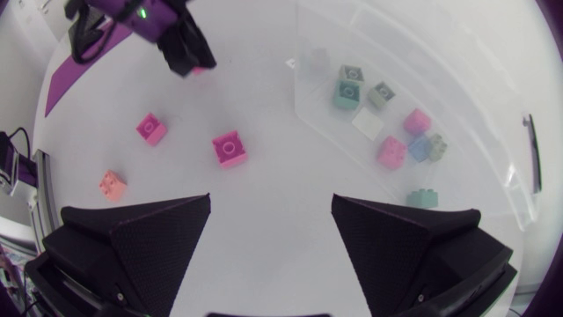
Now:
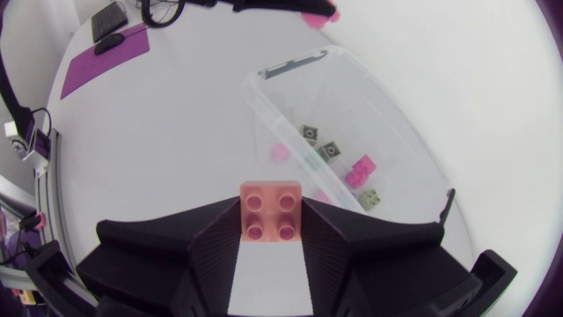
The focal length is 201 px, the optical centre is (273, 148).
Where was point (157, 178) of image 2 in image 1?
[164, 171]
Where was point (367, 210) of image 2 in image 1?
[436, 159]
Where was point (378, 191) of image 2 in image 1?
[443, 135]
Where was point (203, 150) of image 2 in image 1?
[220, 119]
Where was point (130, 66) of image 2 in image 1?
[114, 54]
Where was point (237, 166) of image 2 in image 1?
[271, 131]
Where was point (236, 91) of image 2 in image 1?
[246, 44]
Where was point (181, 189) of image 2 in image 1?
[199, 179]
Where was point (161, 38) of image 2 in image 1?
hidden
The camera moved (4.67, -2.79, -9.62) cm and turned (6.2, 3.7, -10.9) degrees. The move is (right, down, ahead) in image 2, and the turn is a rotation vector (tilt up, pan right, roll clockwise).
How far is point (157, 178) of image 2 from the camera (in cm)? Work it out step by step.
In image 1: (164, 171)
Lens distortion: too large to triangulate
Depth ≈ 30.6 cm
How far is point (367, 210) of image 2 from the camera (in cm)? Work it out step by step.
In image 1: (436, 159)
Lens distortion: too large to triangulate
Depth ≈ 33.0 cm
